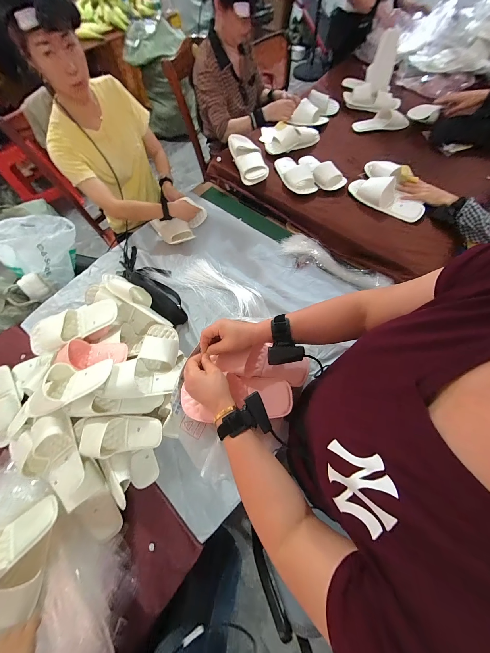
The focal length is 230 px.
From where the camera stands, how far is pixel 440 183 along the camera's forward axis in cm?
97.7

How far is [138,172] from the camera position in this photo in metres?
0.976

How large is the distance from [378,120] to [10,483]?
73.74 inches

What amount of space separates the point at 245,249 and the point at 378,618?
0.938m

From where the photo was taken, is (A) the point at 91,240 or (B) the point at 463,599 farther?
(A) the point at 91,240

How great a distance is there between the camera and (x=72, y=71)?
69.2 centimetres

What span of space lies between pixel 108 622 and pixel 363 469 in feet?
2.230

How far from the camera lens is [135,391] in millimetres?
586

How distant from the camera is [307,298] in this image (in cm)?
84.2

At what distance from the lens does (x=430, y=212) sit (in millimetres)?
807

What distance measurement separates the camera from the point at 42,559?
0.529 m

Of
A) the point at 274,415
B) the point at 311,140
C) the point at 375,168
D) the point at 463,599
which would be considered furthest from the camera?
the point at 311,140

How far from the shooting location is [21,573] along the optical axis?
51.4cm

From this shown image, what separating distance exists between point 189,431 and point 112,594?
1.369ft

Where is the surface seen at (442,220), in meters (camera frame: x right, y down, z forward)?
(0.659, -0.354, 0.785)

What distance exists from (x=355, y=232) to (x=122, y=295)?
0.813 metres

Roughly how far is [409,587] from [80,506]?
735 mm

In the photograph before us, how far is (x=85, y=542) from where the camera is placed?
1.828 ft

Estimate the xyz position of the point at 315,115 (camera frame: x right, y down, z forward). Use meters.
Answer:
(0.328, -0.976, 1.085)

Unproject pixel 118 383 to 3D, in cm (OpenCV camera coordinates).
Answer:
(-31.1, 14.1, 57.9)

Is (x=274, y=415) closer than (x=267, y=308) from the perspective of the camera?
Yes

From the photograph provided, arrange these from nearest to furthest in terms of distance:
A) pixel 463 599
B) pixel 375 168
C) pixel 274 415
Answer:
pixel 463 599 < pixel 274 415 < pixel 375 168

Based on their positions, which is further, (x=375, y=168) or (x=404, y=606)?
(x=375, y=168)
